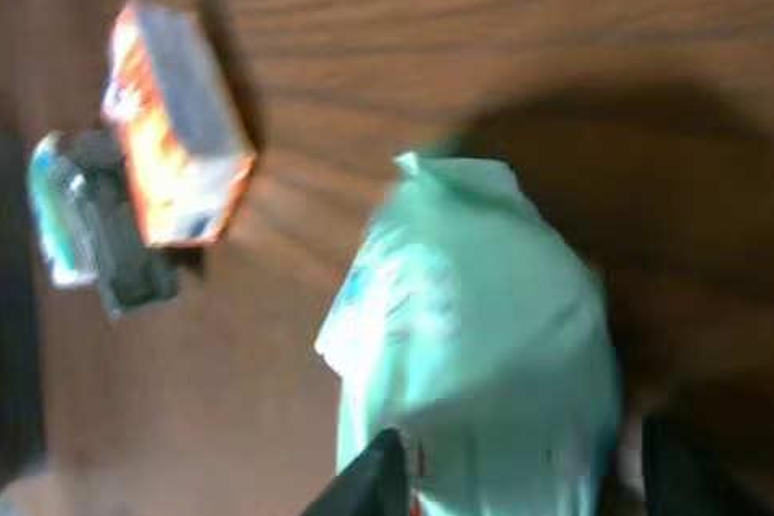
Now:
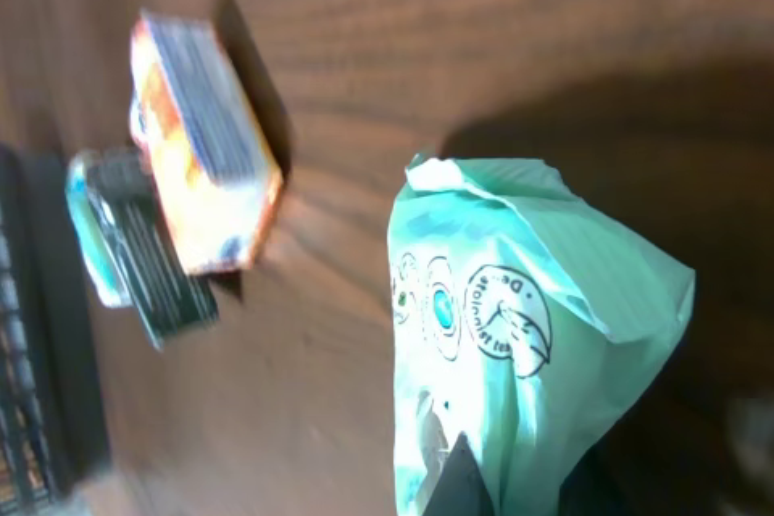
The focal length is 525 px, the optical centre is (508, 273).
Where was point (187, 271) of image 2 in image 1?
[152, 245]
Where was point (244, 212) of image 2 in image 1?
[215, 187]
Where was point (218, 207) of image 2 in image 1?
[191, 179]
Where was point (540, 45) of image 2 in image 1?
[497, 42]
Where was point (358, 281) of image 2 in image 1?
[322, 255]
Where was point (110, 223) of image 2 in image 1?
[79, 192]
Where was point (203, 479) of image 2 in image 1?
[149, 466]
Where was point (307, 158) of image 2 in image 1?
[281, 141]
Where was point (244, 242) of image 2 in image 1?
[211, 218]
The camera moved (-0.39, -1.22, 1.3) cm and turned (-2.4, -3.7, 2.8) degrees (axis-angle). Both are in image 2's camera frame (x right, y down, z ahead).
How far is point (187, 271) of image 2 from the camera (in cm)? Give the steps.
Match in image 1: (152, 245)
Lens distortion: small
Without the rotation = (152, 245) rotated by (2.4, 3.7, -2.8) degrees = (197, 240)
Disparity in y = 240 - 271 = -31 px
Pixels from centre = 240 - 273 = -33 px
Depth = (focal length * move down - pixels from centre * move ahead) / disparity = (525 * (-1.22) - (-33) * 1.3) / (-31) = (-640.5 - (-42.9)) / (-31) = -597.6 / (-31) = 19.3 cm
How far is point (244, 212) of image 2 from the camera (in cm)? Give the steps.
Match in image 1: (215, 187)
Lens distortion: small
Without the rotation = (215, 187) rotated by (2.4, 3.7, -2.8) degrees = (252, 181)
Disparity in y = 181 - 212 = -31 px
Pixels from centre = 181 - 273 = -92 px
Depth = (focal length * move down - pixels from centre * move ahead) / disparity = (525 * (-1.22) - (-92) * 1.3) / (-31) = (-640.5 - (-119.6)) / (-31) = -520.9 / (-31) = 16.8 cm
